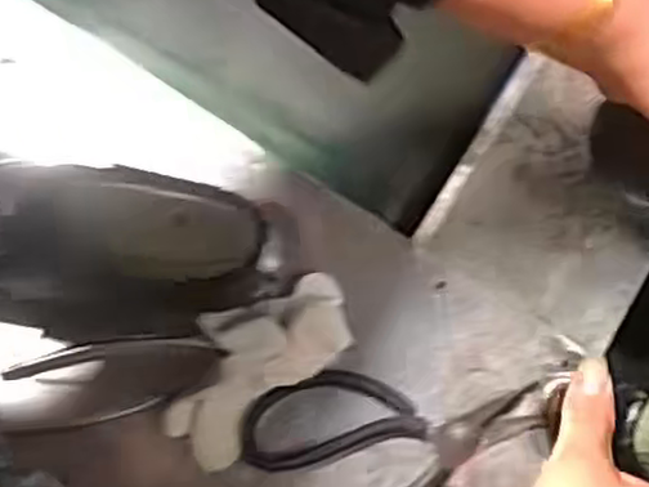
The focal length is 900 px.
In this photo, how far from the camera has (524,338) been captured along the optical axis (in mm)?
531

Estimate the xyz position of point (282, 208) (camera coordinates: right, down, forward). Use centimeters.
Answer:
(-2.5, -2.1, 53.2)

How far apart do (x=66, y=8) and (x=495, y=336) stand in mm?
330

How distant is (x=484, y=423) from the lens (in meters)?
0.510

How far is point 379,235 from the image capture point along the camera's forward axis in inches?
21.11

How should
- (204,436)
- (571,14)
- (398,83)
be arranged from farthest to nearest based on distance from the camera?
(398,83)
(204,436)
(571,14)

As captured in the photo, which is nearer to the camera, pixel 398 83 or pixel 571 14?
pixel 571 14

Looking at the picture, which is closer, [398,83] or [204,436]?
[204,436]

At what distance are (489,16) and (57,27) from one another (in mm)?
291

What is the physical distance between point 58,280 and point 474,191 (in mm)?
253

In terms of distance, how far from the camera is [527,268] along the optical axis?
0.546 meters

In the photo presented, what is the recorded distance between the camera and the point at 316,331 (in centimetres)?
51.0

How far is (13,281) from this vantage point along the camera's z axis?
1.545 ft

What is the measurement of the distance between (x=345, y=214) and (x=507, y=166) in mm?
109

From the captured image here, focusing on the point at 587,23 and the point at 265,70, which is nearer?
the point at 587,23

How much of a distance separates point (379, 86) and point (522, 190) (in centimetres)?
10.9

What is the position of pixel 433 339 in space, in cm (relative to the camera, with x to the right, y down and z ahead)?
(6.3, 5.6, 52.5)

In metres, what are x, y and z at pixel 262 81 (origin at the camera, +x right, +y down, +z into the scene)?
(-0.040, -0.102, 0.570)

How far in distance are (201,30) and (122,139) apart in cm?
8.6

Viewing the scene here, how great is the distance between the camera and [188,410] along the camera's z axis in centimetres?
49.2

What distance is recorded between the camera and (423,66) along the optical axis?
22.18 inches

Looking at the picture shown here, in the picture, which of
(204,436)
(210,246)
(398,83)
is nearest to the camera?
(210,246)

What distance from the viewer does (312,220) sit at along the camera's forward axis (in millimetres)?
534
